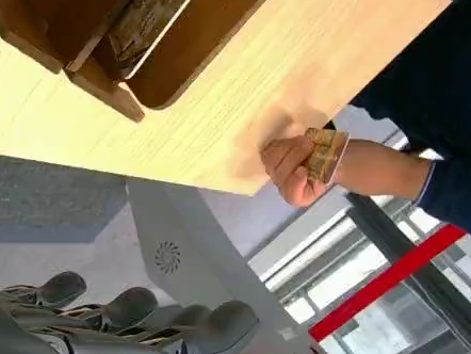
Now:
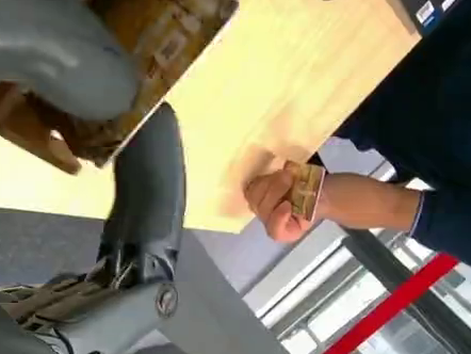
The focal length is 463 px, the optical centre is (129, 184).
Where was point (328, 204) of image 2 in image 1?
[342, 170]
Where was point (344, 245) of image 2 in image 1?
[349, 216]
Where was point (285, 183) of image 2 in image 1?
[304, 148]
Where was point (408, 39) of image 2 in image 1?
[440, 1]
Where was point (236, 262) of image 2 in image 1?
[241, 229]
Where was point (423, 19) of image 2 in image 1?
out of view
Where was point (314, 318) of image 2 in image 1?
[315, 286]
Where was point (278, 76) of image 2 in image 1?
[305, 36]
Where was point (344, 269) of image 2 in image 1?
[347, 239]
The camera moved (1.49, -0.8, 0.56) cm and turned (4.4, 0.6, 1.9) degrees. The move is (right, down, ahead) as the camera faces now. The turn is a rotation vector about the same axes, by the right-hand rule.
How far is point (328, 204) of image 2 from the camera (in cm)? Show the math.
Match in image 1: (342, 170)
Lens distortion: small
With the camera's turn undone = (342, 170) rotated by (-4.4, -0.6, -1.9) degrees = (336, 199)
Shift in x = 336 - 328 = 8 px, too small to triangulate
Depth ≈ 59.2 cm
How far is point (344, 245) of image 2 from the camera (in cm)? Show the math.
Match in image 1: (349, 216)
Lens distortion: small
With the camera's turn undone = (349, 216) rotated by (-4.4, -0.6, -1.9) degrees = (346, 244)
Shift in x = 346 - 344 = 2 px, too small to triangulate
Depth ≈ 345.8 cm
